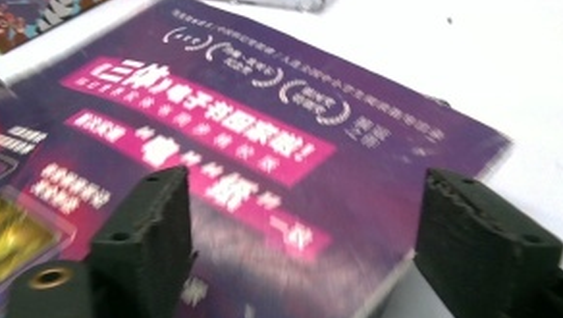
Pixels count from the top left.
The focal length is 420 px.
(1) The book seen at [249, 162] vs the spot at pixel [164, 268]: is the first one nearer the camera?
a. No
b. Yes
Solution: a
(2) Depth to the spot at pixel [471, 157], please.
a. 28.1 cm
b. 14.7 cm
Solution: b
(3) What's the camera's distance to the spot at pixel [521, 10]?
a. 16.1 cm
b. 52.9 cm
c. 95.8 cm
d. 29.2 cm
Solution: d
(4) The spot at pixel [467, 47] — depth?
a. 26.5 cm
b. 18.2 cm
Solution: a
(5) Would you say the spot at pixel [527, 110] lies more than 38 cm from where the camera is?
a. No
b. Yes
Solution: a
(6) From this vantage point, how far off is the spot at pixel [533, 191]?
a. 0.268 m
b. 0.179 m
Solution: b
